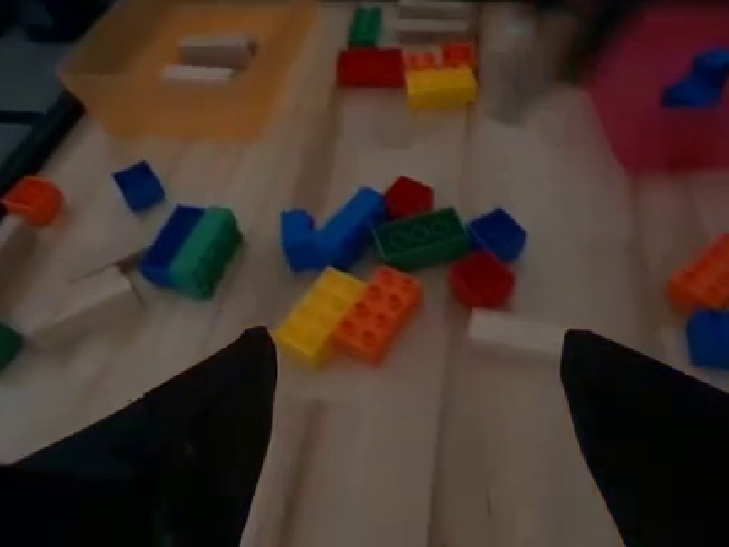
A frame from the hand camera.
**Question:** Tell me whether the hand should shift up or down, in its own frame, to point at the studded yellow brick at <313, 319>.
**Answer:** Down

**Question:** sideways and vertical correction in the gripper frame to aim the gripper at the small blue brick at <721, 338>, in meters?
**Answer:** 0.199 m to the right / 0.100 m down

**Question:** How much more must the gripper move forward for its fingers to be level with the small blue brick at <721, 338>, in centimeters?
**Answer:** About 20.1 cm

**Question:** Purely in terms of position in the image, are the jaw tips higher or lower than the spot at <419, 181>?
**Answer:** Lower

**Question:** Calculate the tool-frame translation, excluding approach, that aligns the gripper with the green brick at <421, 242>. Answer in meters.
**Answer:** 0.019 m to the right / 0.063 m down

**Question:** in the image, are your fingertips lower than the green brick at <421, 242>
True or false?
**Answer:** True

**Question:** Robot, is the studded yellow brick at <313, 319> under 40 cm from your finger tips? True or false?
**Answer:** True

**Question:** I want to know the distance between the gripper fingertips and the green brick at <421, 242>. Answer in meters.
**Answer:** About 0.284 m

